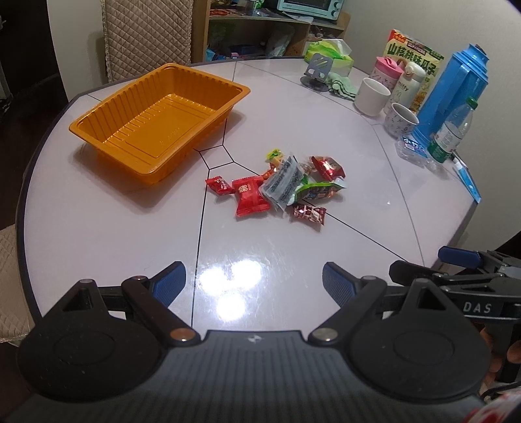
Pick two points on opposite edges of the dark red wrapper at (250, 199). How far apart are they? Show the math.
Actual size ≈ 5.6 cm
Edges: (245, 177), (254, 213)
Apparent size = sqrt((254 - 245)^2 + (213 - 177)^2) = 37 px
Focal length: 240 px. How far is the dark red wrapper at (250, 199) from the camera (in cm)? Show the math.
Depth = focal length * actual size / apparent size = 240 * 5.6 / 37 = 36.3 cm
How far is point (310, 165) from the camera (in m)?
0.43
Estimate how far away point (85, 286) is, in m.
0.08
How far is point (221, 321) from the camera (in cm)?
26.4
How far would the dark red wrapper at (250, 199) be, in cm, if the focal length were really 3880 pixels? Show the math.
Depth = focal length * actual size / apparent size = 3880 * 5.6 / 37 = 587.2 cm
